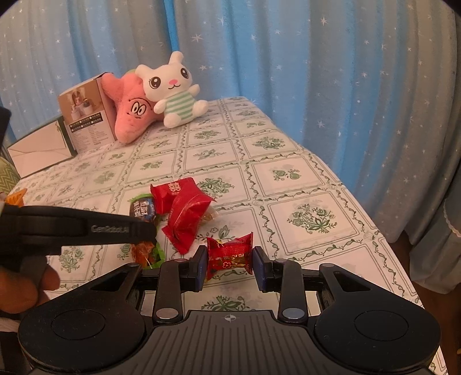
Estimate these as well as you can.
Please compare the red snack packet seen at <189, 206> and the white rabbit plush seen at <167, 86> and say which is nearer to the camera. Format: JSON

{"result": "red snack packet"}

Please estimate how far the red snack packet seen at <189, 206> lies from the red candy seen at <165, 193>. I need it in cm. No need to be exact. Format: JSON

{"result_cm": 6}

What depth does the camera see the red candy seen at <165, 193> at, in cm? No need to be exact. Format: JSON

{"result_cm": 25}

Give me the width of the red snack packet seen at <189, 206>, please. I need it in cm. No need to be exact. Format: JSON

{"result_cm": 3}

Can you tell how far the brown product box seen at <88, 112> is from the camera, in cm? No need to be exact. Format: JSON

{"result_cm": 43}

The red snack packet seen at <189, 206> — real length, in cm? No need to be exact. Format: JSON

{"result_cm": 6}

